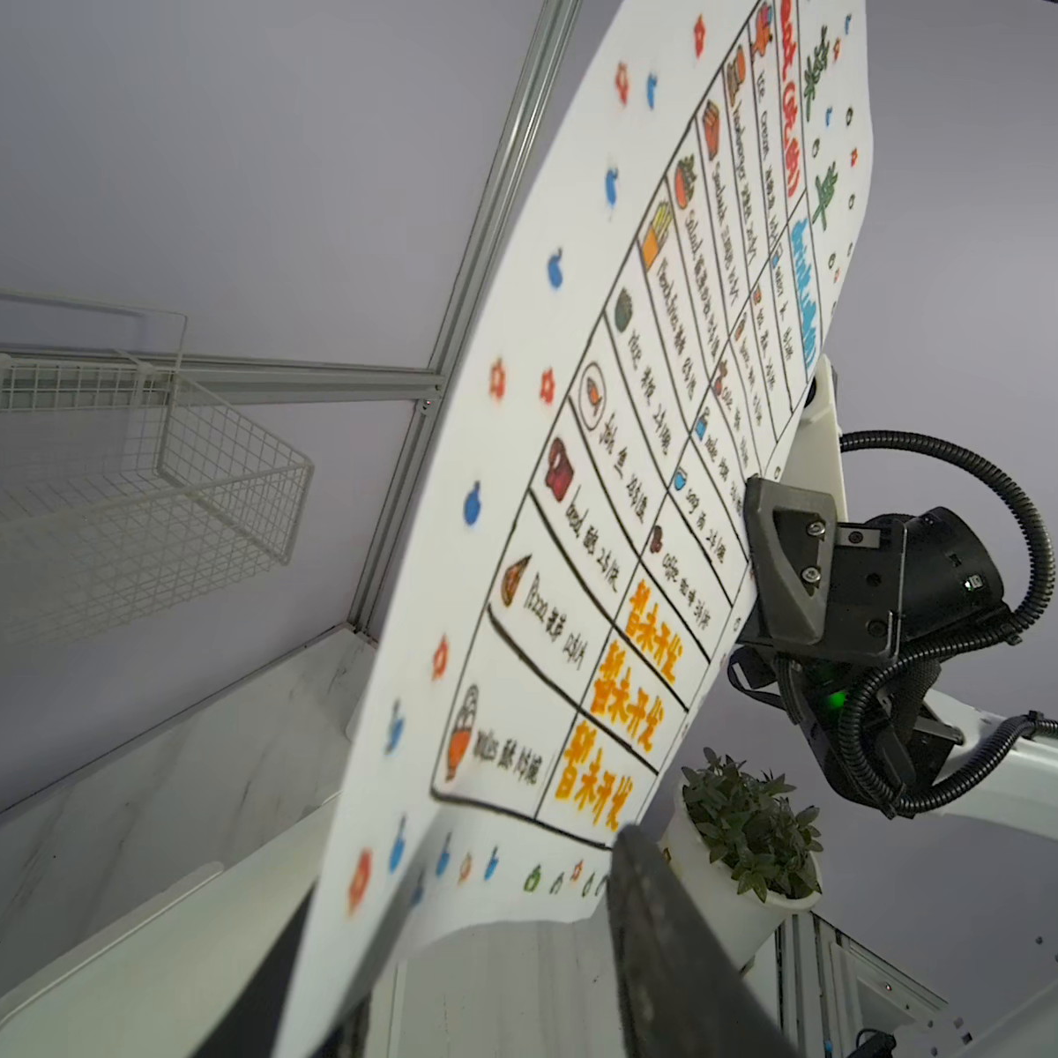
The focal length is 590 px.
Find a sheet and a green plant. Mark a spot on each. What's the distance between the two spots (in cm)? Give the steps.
Sheet: pixel (575, 589), depth ≈ 11.9 cm
Green plant: pixel (757, 835), depth ≈ 61.0 cm
Gap in the image plane ≈ 38.0 cm
Depth gap = 61.0 - 11.9 = 49.1 cm
Total distance = √(gap in the image plane² + depth gap²) = √(38.0² + 49.1²) = 62.1 cm
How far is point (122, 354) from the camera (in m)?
0.43
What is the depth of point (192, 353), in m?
0.49
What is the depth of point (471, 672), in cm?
9.0
